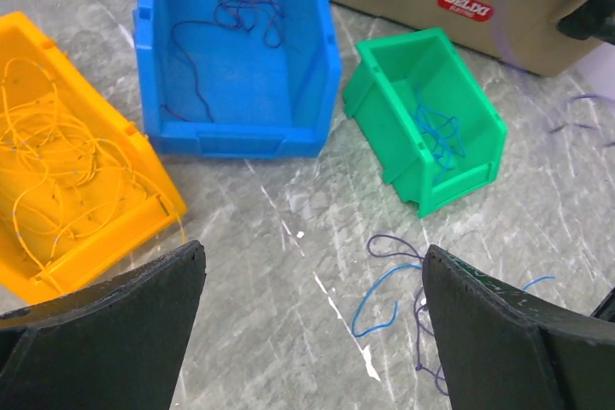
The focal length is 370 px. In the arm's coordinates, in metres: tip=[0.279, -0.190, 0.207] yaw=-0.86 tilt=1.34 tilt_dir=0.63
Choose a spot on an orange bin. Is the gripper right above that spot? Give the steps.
Orange bin: pixel (74, 196)
Going straight down, the gripper lands at: (249, 318)
Offset right in the image ≈ -0.153 m
Offset up in the image ≈ 0.087 m
Image right, in the arm's axes = (cos(yaw), sin(yaw)) = (cos(-0.86), sin(-0.86)) = (0.652, -0.758)
Image up, in the arm's axes = (-sin(yaw), cos(yaw)) = (0.758, 0.652)
Move = offset right × image right + offset up × image up = -0.153 × (0.652, -0.758) + 0.087 × (0.758, 0.652) = (-0.034, 0.173) m
Goal = tip + move = (0.279, -0.190) + (-0.034, 0.173) = (0.245, -0.017) m
Length of the move = √((-0.034)² + 0.173²) = 0.176 m
Lined up (within 0.02 m)? 0.176 ≥ 0.02, so no
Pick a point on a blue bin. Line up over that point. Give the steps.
Blue bin: pixel (267, 67)
Going straight down, the gripper lands at: (249, 318)
Offset right in the image ≈ -0.009 m (measured in the arm's xy plane; from this camera angle, the point appears right of the landing spot)
Offset up in the image ≈ 0.269 m
Image right, in the arm's axes = (cos(yaw), sin(yaw)) = (cos(-0.86), sin(-0.86)) = (0.652, -0.758)
Image up, in the arm's axes = (-sin(yaw), cos(yaw)) = (0.758, 0.652)
Move = offset right × image right + offset up × image up = -0.009 × (0.652, -0.758) + 0.269 × (0.758, 0.652) = (0.198, 0.182) m
Goal = tip + move = (0.279, -0.190) + (0.198, 0.182) = (0.477, -0.008) m
Length of the move = √(0.198² + 0.182²) = 0.269 m
Already lined up (within 0.02 m)? 0.269 ≥ 0.02, so no
